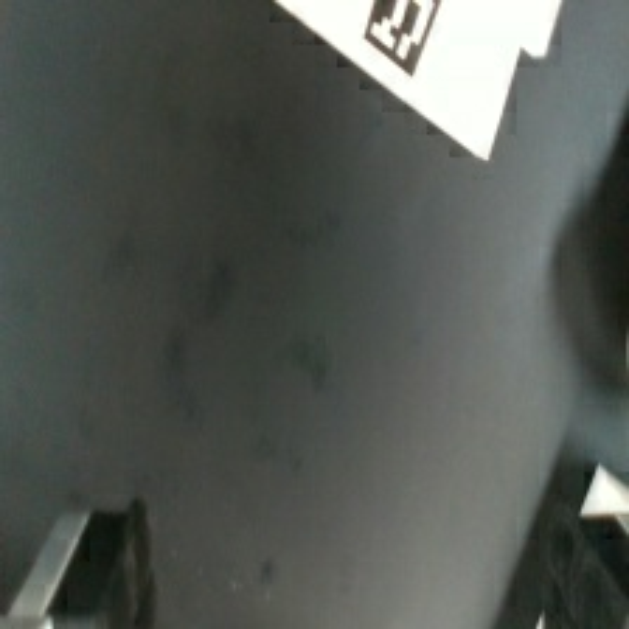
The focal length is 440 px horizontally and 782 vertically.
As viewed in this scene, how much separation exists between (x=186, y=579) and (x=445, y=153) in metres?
0.15

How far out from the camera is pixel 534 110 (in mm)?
173

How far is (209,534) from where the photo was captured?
19.8cm

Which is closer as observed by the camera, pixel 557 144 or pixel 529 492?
pixel 557 144

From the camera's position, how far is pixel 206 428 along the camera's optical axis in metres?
0.19

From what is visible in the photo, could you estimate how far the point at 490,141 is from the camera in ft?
0.57

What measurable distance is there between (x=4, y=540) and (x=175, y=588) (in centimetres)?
7.6

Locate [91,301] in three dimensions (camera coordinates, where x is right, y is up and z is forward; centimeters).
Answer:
(-9.3, 0.2, 18.2)

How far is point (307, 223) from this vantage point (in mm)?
179

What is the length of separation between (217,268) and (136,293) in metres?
0.03

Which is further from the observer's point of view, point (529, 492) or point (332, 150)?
point (529, 492)

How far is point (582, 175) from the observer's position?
177 millimetres

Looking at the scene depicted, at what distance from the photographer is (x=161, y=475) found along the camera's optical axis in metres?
0.19

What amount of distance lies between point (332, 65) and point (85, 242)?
0.347ft

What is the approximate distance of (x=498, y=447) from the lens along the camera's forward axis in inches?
7.66

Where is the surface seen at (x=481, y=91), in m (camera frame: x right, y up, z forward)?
(0.063, 0.047, 0.172)

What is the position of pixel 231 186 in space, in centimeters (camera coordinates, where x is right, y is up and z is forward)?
(-3.5, 2.8, 17.6)

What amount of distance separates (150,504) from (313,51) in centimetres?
12.8

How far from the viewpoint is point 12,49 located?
6.58 inches

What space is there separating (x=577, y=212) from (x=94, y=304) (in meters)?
0.20
